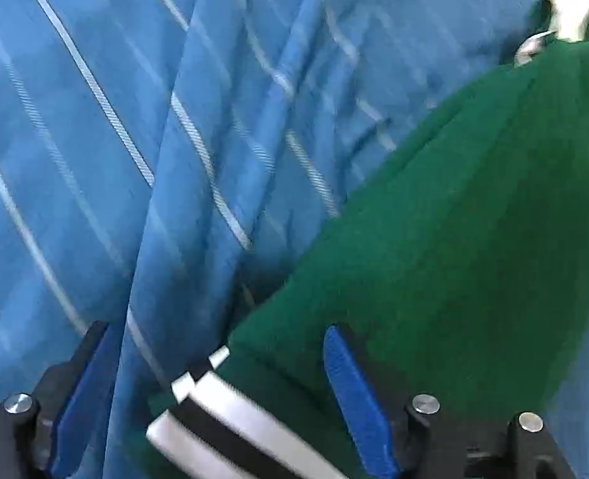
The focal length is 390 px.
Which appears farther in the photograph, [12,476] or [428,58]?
[428,58]

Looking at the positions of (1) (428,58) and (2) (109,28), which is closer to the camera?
(2) (109,28)

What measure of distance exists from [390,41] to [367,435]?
0.26 metres

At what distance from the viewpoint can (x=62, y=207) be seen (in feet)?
0.59

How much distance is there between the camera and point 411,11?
26.4 cm

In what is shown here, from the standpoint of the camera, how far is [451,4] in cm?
28.6

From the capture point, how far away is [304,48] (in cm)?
22.2

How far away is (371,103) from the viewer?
0.789 ft

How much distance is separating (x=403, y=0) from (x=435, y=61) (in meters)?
0.06

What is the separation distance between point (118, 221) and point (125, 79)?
3.29 inches

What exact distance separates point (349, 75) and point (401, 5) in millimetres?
97

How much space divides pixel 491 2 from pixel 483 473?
16.44 inches

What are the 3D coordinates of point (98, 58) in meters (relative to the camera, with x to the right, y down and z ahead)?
(-0.111, -0.107, 0.187)

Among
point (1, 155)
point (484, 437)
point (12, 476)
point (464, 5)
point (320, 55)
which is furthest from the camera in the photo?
point (464, 5)

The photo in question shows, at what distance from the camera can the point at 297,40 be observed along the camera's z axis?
0.723 feet

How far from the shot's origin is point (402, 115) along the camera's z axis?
250 mm

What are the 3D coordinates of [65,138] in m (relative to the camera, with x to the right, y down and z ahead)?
(-0.125, -0.056, 0.181)

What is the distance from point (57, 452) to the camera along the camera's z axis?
0.192 feet

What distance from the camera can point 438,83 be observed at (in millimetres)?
265

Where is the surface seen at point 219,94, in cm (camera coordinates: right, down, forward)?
(-3.9, -7.9, 19.8)

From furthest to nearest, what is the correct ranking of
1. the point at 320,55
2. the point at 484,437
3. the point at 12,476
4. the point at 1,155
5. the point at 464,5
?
the point at 464,5 > the point at 320,55 > the point at 1,155 > the point at 484,437 > the point at 12,476

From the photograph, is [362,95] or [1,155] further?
[362,95]

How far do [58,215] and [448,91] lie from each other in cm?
28.3
